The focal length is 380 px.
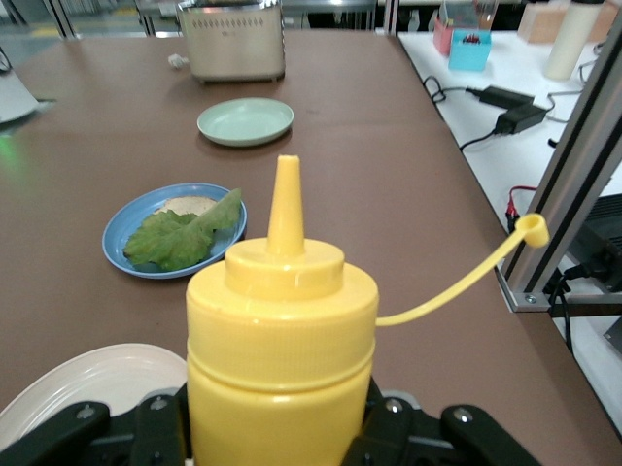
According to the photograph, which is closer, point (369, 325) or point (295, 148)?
point (369, 325)

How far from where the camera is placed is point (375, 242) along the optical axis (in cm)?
53.1

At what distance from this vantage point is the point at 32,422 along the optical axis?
13.53 inches

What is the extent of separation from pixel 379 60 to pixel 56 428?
1.19 meters

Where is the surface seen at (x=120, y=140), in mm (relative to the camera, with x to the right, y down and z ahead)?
(-400, -196, 772)

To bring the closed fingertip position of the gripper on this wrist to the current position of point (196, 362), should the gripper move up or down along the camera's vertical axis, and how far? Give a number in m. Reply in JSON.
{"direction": "up", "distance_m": 0.027}

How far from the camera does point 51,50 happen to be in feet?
4.11

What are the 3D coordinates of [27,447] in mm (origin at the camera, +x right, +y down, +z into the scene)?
(-73, 54, 95)

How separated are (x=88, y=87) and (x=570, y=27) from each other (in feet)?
4.13

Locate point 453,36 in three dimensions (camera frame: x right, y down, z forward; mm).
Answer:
(405, -575, 1079)

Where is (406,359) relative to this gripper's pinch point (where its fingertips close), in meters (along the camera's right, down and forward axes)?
(0.109, 0.073, 0.232)

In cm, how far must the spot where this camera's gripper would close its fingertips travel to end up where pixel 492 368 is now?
30.8

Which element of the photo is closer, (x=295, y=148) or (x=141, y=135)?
(x=295, y=148)

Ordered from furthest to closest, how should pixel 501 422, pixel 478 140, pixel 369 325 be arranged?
1. pixel 478 140
2. pixel 501 422
3. pixel 369 325

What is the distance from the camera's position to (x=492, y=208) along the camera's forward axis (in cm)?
58.9

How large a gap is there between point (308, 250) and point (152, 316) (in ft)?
1.30

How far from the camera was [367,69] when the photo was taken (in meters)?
1.06

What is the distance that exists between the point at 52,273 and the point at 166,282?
0.525 ft

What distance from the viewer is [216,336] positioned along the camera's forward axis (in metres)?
0.09

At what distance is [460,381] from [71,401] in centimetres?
38.3

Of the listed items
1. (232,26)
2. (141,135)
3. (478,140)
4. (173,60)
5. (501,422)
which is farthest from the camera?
(173,60)

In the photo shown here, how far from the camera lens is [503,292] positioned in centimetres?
46.2

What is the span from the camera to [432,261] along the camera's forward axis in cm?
50.2

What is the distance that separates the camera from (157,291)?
1.545ft

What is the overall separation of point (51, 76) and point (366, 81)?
90.2 cm

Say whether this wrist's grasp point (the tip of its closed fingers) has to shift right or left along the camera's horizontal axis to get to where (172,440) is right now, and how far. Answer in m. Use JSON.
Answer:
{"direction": "left", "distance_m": 0.024}
